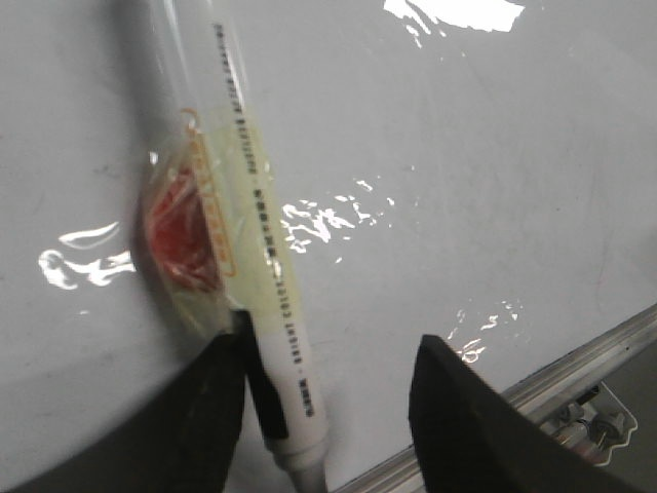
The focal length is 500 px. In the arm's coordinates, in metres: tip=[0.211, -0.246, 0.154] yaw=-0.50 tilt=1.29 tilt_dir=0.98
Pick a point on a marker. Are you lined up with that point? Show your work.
Marker: pixel (195, 38)
Going straight down, the gripper lands at: (276, 454)
Offset right in the image: about -0.047 m
Offset up in the image: about 0.028 m
Image right, in the arm's axes = (cos(yaw), sin(yaw)) = (cos(-0.50), sin(-0.50)) = (0.878, -0.479)
Image up, in the arm's axes = (-sin(yaw), cos(yaw)) = (0.479, 0.878)
Move = offset right * image right + offset up * image up = -0.047 * (0.878, -0.479) + 0.028 * (0.479, 0.878) = (-0.028, 0.047) m
Goal = tip + move = (0.211, -0.246) + (-0.028, 0.047) = (0.183, -0.199) m
Length of the move = sqrt((-0.028)^2 + 0.047^2) = 0.055 m
Lined up (within 0.02 m)? 0.055 >= 0.02, so no
